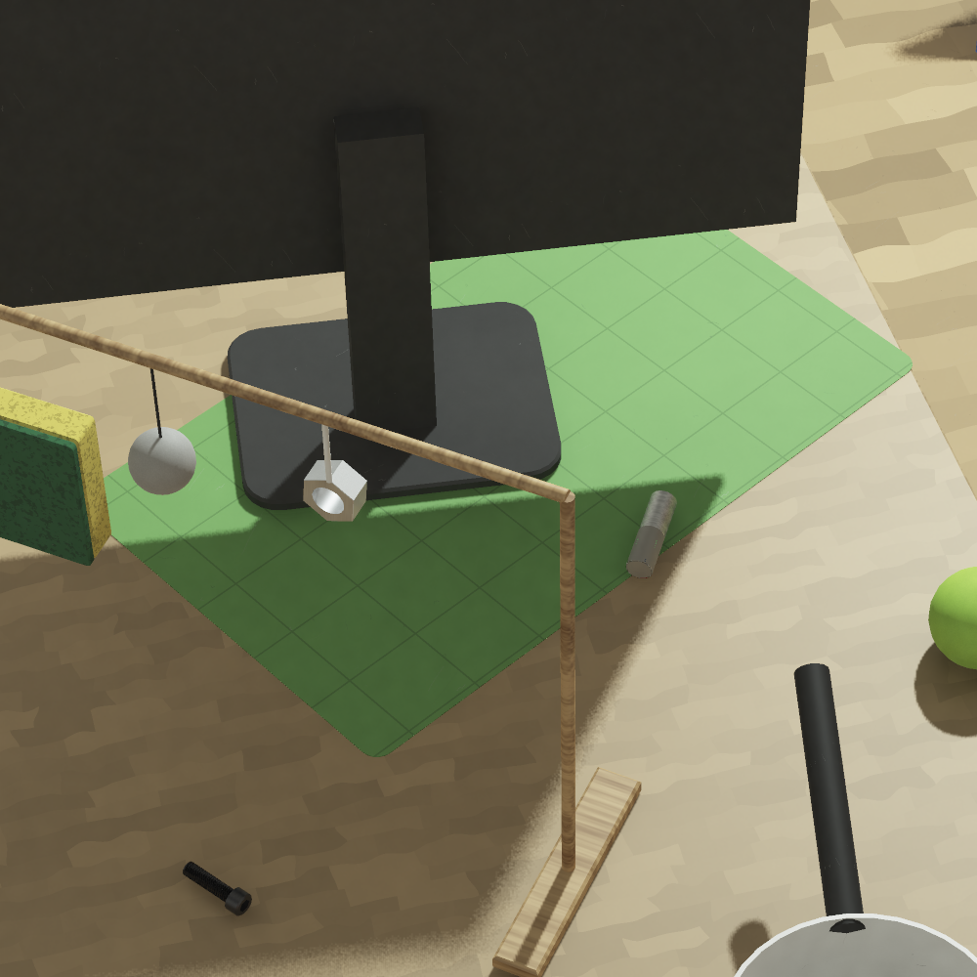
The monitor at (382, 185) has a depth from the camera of 2.24 m.
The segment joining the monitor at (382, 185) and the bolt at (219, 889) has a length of 0.46 m.
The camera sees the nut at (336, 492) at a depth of 1.99 m.
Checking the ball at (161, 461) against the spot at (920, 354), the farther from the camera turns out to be the spot at (920, 354).
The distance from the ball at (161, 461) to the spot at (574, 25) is 0.41 m.
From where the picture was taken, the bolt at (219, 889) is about 2.15 m away.
